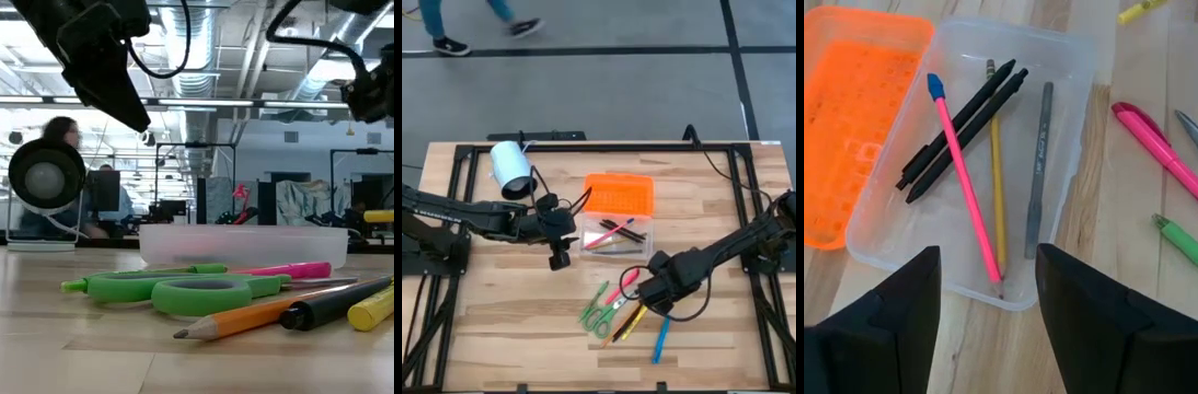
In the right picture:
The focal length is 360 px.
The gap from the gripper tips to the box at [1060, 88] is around 23 centimetres.
